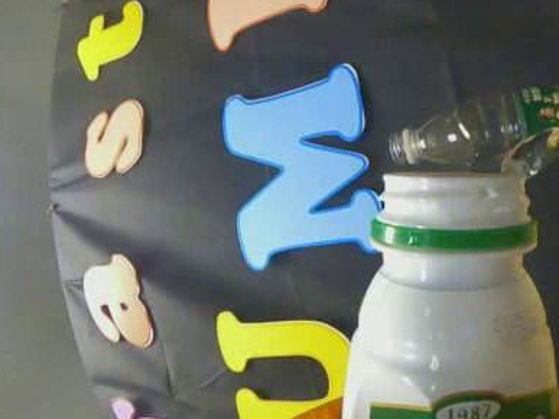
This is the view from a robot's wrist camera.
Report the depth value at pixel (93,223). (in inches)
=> 46.4 in
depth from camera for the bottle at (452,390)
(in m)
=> 0.086 m
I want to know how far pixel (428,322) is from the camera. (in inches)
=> 3.6 in
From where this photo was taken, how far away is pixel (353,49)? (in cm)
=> 82.2 cm
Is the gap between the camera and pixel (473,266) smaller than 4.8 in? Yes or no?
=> yes
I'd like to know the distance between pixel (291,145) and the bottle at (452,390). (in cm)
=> 81.1 cm
